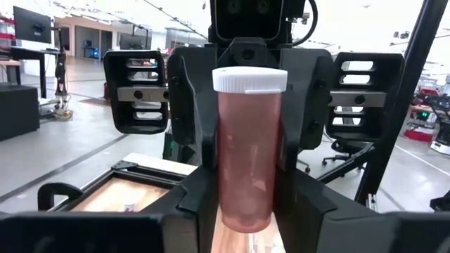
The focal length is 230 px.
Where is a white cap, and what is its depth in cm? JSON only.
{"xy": [244, 80], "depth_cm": 7.8}
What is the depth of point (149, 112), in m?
0.16
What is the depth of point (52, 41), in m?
3.52
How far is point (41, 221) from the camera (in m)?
0.03
